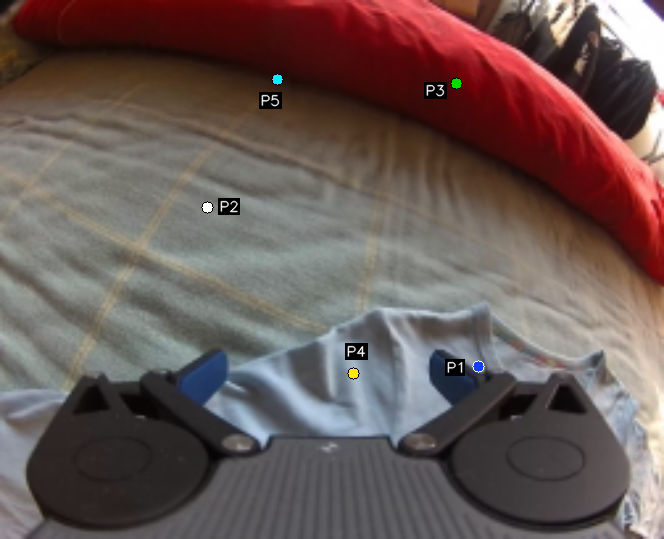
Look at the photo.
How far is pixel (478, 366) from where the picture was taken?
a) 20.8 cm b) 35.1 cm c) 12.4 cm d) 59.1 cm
a
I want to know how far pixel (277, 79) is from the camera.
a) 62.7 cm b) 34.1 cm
b
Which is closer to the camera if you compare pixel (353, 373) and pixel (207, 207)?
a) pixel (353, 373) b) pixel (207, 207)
a
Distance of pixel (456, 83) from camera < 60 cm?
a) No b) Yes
b
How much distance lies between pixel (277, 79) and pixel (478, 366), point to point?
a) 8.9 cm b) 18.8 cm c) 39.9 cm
c
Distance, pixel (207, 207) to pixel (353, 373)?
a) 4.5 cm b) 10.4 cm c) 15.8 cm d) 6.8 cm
c
